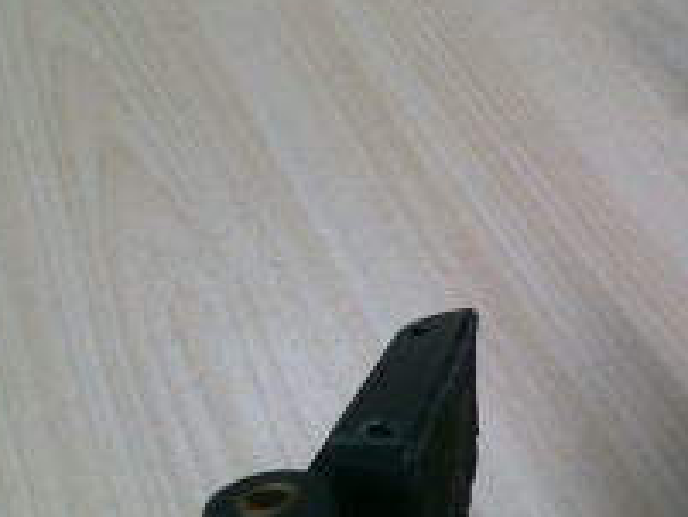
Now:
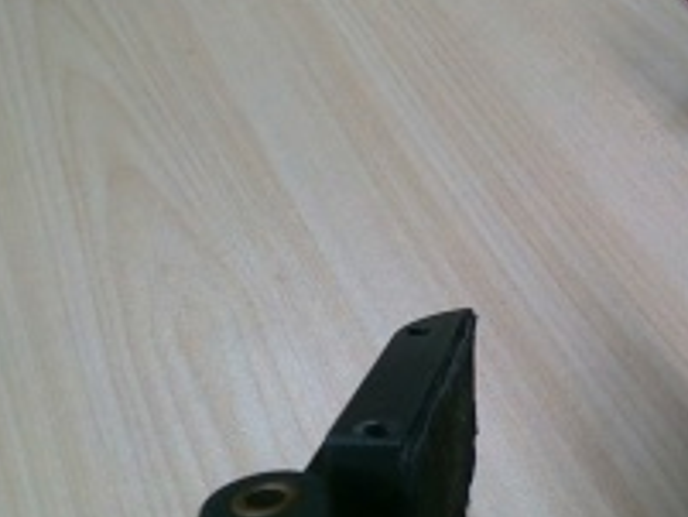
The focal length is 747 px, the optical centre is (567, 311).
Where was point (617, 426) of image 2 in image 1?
[625, 420]
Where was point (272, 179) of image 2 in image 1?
[268, 162]
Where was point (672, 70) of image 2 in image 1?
[683, 51]
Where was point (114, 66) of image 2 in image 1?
[104, 43]
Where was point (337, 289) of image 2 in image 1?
[335, 276]
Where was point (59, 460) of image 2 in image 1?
[51, 450]
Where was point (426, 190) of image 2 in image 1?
[427, 174]
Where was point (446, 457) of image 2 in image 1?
on the gripper
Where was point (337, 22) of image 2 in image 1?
out of view
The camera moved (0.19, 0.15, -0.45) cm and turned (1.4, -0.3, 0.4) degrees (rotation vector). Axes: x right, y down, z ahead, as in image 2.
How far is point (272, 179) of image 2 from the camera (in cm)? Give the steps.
Match in image 1: (268, 162)
Lens distortion: small
Without the rotation = (268, 162) rotated by (-1.4, 0.3, -0.4) degrees = (273, 183)
Parallax in y = 183 − 179 = 4 px, too small to triangulate
Estimated depth ≈ 18.3 cm
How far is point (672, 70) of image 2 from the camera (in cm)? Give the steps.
Match in image 1: (683, 51)
Lens distortion: small
Without the rotation = (683, 51) rotated by (-1.4, 0.3, -0.4) degrees = (684, 70)
Parallax in x = 684 − 672 = 12 px
Pixels from centre = 684 − 567 = 117 px
Depth = (focal length × move right − pixels from centre × move ahead) ÷ parallax = (747 × 0.19 − 117 × (-0.45)) ÷ 12 = (141.93 − (-52.65)) ÷ 12 = 194.58 ÷ 12 = 16.2 cm
